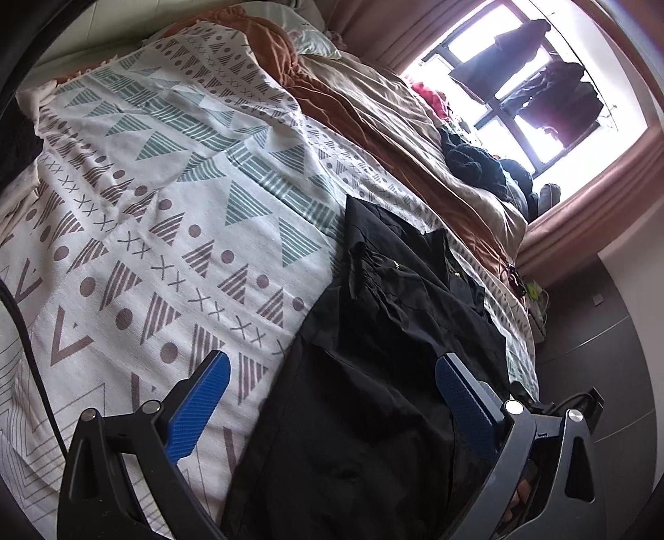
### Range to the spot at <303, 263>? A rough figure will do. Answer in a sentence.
The range from the camera to the spot at <303, 263> is 30 cm.

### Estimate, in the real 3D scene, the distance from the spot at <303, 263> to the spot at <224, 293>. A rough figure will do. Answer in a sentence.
The Euclidean distance from the spot at <303, 263> to the spot at <224, 293> measures 11 cm.

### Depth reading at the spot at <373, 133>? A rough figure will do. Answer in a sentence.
The camera is separated from the spot at <373, 133> by 61 cm.

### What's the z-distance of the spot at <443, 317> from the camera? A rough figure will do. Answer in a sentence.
The spot at <443, 317> lies at roughly 41 cm from the camera.

